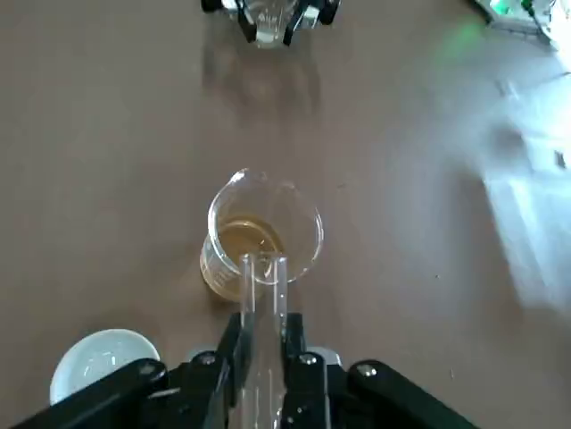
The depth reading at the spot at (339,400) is 0.098m.
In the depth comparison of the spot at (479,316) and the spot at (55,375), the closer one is the spot at (55,375).
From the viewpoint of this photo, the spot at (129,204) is 0.298m away.
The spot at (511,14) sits 0.631m from the camera.
